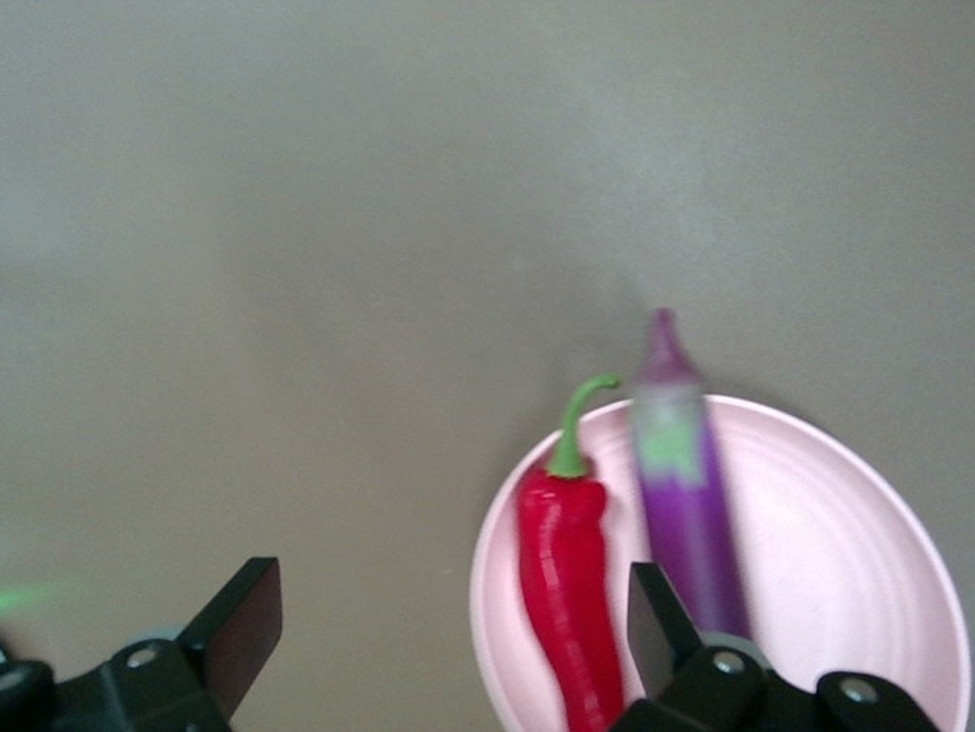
To bring the tool in line with the chili, nudge it right.
